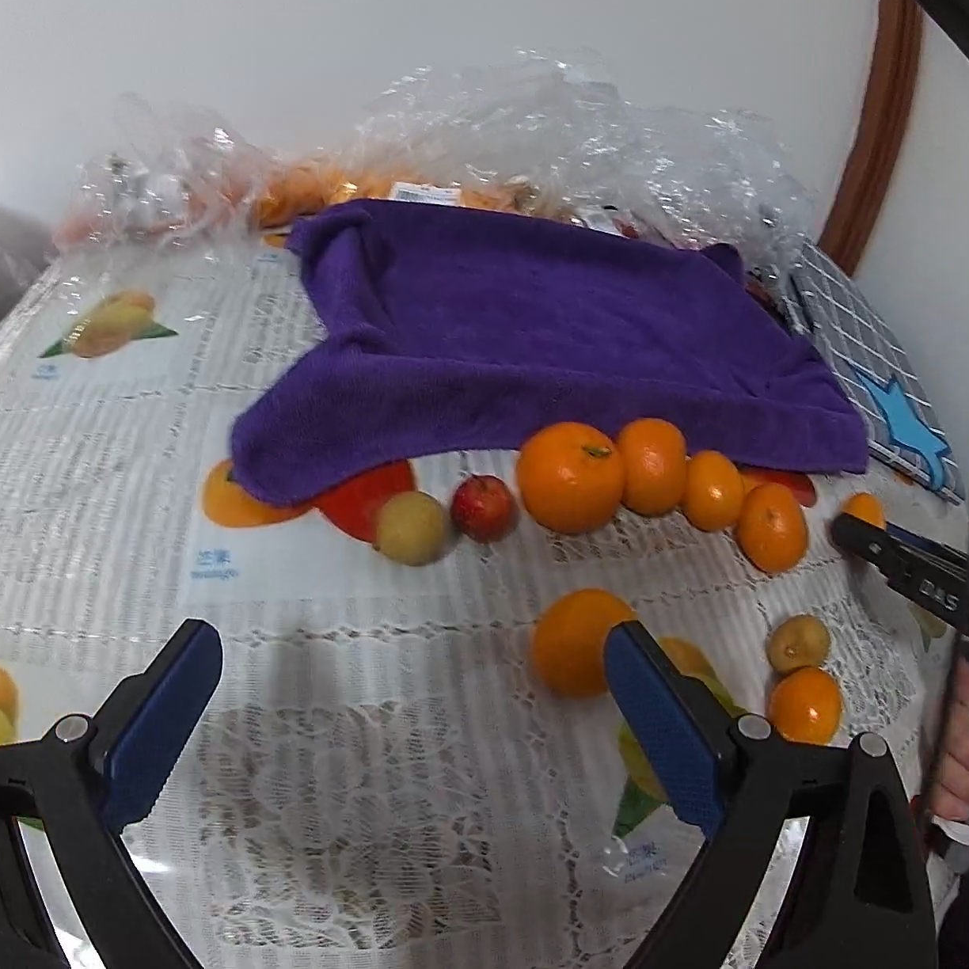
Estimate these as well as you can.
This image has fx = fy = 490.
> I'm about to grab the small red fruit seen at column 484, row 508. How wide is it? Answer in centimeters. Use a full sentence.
The small red fruit seen at column 484, row 508 is approximately 2.3 cm in width.
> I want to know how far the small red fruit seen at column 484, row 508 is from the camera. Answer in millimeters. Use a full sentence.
The distance from the camera to the small red fruit seen at column 484, row 508 is 167 mm.
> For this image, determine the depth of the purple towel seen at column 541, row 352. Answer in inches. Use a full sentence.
The estimated depth of the purple towel seen at column 541, row 352 from the camera is 10.0 in.
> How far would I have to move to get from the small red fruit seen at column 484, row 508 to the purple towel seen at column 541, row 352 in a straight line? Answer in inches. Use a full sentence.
The estimated distance from the purple towel seen at column 541, row 352 to the small red fruit seen at column 484, row 508 is 5.1 in.
